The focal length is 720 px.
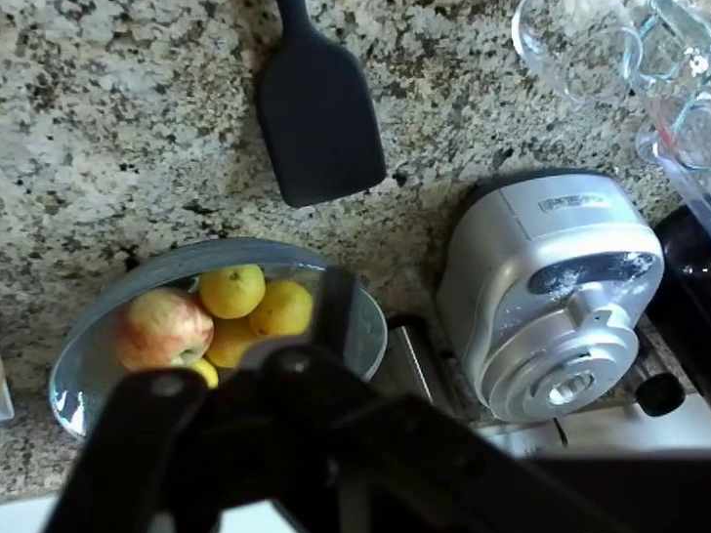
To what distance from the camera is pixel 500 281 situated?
66.0 centimetres

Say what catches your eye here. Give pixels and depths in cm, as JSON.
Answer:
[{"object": "fruit bowl", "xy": [119, 302], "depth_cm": 56.1}, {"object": "spatula", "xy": [322, 117], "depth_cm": 59.2}]

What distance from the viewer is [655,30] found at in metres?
0.570

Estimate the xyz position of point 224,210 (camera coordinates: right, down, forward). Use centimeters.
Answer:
(-11.7, -5.1, 65.9)

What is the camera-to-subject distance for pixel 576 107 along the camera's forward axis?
681 mm

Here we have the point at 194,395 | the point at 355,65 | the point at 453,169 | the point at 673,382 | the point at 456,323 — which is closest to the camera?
the point at 194,395

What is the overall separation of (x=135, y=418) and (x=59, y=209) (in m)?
0.554

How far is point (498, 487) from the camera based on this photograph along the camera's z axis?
0.264 feet

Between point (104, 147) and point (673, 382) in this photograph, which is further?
point (673, 382)

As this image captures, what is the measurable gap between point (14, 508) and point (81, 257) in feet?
0.843

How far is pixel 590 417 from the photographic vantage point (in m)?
0.952

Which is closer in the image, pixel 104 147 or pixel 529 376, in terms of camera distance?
pixel 104 147

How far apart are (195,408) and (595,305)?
2.032ft

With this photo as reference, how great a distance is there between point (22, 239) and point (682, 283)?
714 millimetres

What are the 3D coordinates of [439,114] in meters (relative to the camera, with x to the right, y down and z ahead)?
(0.077, -0.139, 0.643)

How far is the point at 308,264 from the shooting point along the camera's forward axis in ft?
2.013

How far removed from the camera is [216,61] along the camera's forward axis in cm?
54.8

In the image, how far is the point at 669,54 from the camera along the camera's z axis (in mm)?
559
